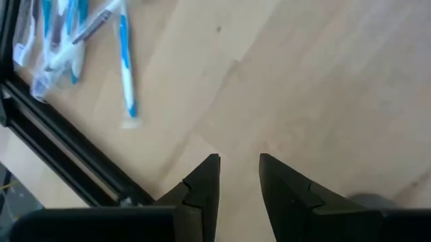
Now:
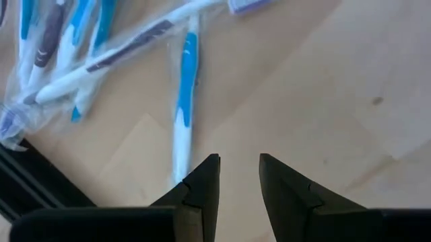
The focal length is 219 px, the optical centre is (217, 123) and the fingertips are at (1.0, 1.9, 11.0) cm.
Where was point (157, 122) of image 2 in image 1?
[114, 73]
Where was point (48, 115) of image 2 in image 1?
[59, 79]
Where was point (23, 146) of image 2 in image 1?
[45, 102]
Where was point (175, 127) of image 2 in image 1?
[122, 72]
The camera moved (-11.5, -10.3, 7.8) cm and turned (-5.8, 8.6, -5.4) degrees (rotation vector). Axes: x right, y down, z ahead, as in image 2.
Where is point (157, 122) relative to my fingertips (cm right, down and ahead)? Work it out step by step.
Match in image 1: (114, 73)
Lens distortion: small
Without the rotation = (114, 73) rotated by (5.8, -8.6, 5.4) degrees = (73, 31)
Shift in y = 31 - 122 = -91 px
Pixels from centre = 31 - 123 = -92 px
Depth = (focal length * move down - pixels from centre * move ahead) / shift = (219 * (-10.3) - (-92) * 7.8) / (-91) = (-2255.7 - (-717.6)) / (-91) = -1538.1 / (-91) = 16.9 cm
Right of the camera = (x - centre x) * depth / focal length = (157 - 217) * 16.9 / 219 = -4.6 cm
Down from the camera = (y - centre y) * depth / focal length = (122 - 123) * 16.9 / 219 = -0.1 cm
Offset = (right, down, depth) - fingertips = (-4.6, -0.1, 16.9) - (1.0, 1.9, 11.0) = (-5.6, -2.0, 5.9) cm
Between the fingers? no
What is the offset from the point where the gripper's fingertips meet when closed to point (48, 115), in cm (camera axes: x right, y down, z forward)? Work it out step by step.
Match in image 1: (59, 79)
Lens distortion: small
Without the rotation = (59, 79) rotated by (5.8, -8.6, 5.4) degrees = (3, 28)
Shift in y = 28 - 115 = -87 px
Pixels from centre = 28 - 123 = -95 px
Depth = (focal length * move down - pixels from centre * move ahead) / shift = (219 * (-10.3) - (-95) * 7.8) / (-87) = (-2255.7 - (-741)) / (-87) = -1514.7 / (-87) = 17.4 cm
Right of the camera ≈ -13.6 cm
Down from the camera ≈ -0.6 cm
Offset = (right, down, depth) - fingertips = (-13.6, -0.6, 17.4) - (1.0, 1.9, 11.0) = (-14.6, -2.5, 6.4) cm
Between the fingers? no
